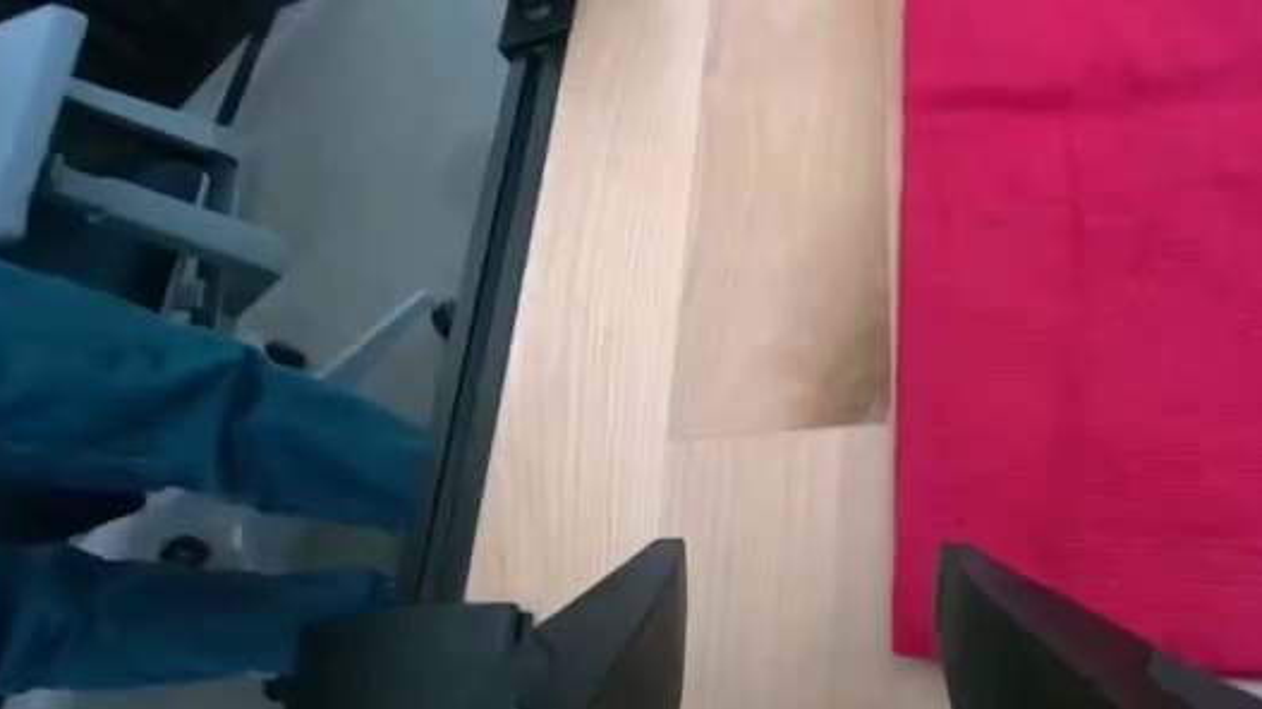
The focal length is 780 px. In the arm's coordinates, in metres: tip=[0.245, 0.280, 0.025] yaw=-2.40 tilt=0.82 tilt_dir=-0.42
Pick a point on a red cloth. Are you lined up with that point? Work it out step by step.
Red cloth: at (1205, 286)
Spot straight below the gripper: (876, 606)
Error right in the image ≈ 0.061 m
Error up in the image ≈ 0.052 m
Image right, in the arm's axes = (cos(yaw), sin(yaw)) = (cos(-2.40), sin(-2.40)) = (-0.737, -0.675)
Image up, in the arm's axes = (-sin(yaw), cos(yaw)) = (0.675, -0.737)
Move = error right · image right + error up · image up = 0.061 · (-0.737, -0.675) + 0.052 · (0.675, -0.737) = (-0.010, -0.079) m
Target = tip + move = (0.245, 0.280) + (-0.010, -0.079) = (0.235, 0.201) m
Length of the move = √((-0.010)² + (-0.079)²) = 0.080 m
Lined up (within 0.02 m)? 0.080 ≥ 0.02, so no
